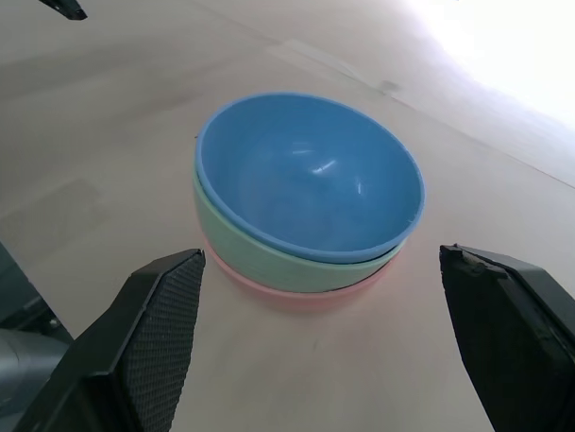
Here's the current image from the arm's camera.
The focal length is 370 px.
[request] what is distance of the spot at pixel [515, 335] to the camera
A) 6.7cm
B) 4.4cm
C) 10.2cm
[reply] A)
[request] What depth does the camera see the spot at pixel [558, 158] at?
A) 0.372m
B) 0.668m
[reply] A)
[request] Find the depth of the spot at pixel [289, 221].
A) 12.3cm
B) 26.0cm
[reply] B)
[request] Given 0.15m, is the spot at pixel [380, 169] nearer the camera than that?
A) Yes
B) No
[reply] B)
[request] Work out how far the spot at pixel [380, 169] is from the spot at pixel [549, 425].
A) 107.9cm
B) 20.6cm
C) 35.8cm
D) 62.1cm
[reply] B)
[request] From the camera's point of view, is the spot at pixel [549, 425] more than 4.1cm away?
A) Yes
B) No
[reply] A)
